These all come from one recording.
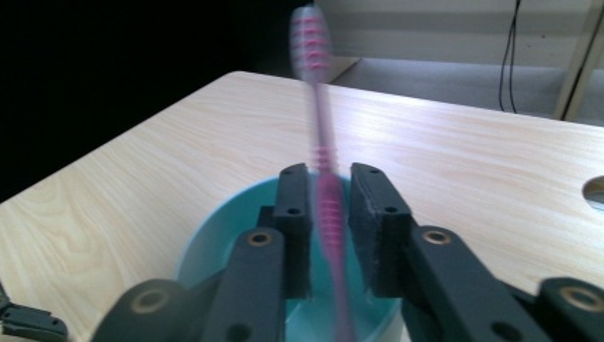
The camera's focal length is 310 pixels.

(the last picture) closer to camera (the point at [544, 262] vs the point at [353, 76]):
the point at [544, 262]
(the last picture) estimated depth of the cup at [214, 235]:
13.6 cm
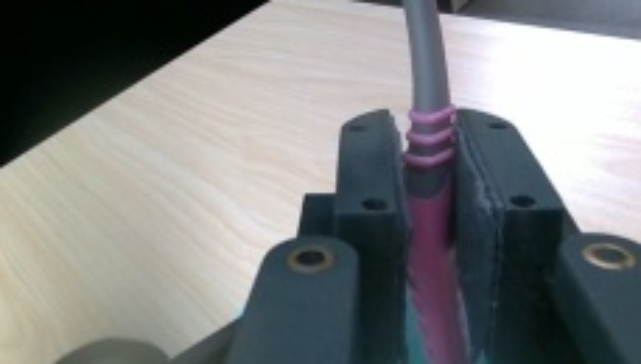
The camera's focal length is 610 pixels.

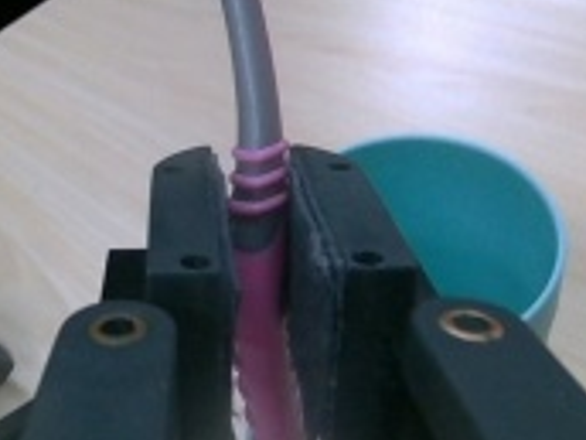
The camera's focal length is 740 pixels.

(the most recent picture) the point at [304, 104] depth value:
43.8 cm
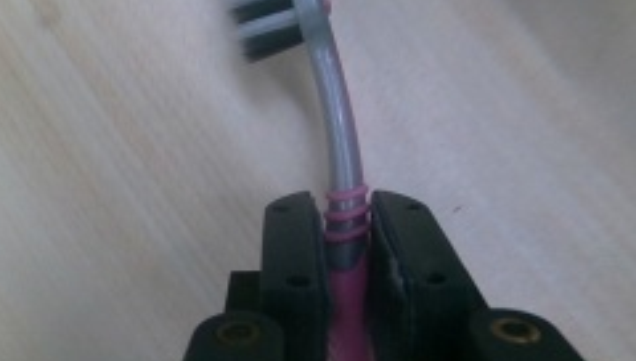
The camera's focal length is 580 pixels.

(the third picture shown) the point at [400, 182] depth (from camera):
26.6 cm
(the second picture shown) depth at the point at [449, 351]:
9.9 cm
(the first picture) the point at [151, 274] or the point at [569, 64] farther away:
the point at [569, 64]
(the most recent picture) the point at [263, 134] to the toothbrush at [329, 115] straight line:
3.1 cm
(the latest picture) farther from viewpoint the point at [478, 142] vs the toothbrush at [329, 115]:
the point at [478, 142]
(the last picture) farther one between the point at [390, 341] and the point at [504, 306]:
the point at [504, 306]
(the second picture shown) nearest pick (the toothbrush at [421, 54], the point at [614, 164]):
the toothbrush at [421, 54]
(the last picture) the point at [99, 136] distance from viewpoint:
12.1 cm
